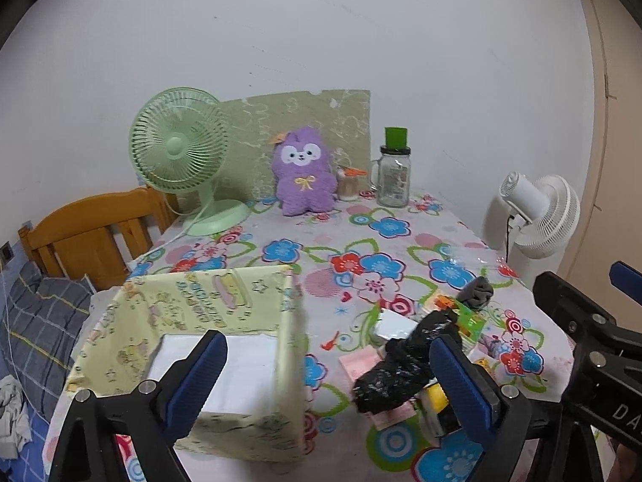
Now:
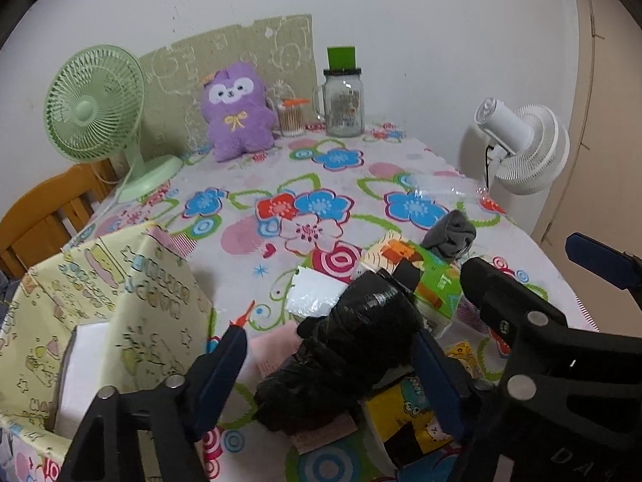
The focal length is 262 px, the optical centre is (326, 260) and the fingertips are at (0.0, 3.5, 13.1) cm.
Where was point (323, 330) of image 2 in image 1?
[405, 345]
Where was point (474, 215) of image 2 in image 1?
[493, 279]
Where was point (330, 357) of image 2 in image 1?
[412, 362]
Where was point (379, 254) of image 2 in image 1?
[433, 303]
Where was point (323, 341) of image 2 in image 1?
[407, 352]
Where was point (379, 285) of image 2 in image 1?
[441, 318]
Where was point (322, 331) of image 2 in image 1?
[405, 345]
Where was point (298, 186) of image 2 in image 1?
[361, 248]
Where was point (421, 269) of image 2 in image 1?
[458, 314]
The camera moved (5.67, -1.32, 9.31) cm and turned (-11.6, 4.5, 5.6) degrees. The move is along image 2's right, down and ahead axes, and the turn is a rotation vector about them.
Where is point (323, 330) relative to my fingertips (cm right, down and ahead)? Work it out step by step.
Same point in image 1: (405, 345)
Lens distortion: too large to triangulate
Depth ≈ 12.8 cm
Right of the camera = (x − centre x) × depth ÷ focal length = (323 − 326) × 12.8 ÷ 262 = -0.1 cm
Down from the camera = (y − centre y) × depth ÷ focal length = (330 − 260) × 12.8 ÷ 262 = 3.4 cm
Offset = (right, down, depth) − fingertips = (-0.1, 3.4, 12.8) − (0.0, 3.5, 13.1) = (-0.1, -0.1, -0.3) cm
Between the fingers? yes
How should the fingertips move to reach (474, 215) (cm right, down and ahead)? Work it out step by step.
Same point in image 1: (493, 279)
Lens distortion: too large to triangulate
Depth ≈ 27.4 cm
Right of the camera ≈ 17.7 cm
Down from the camera ≈ -5.4 cm
Offset = (right, down, depth) − fingertips = (17.7, -5.4, 27.4) − (0.0, 3.5, 13.1) = (17.7, -8.9, 14.3) cm
Between the fingers? no
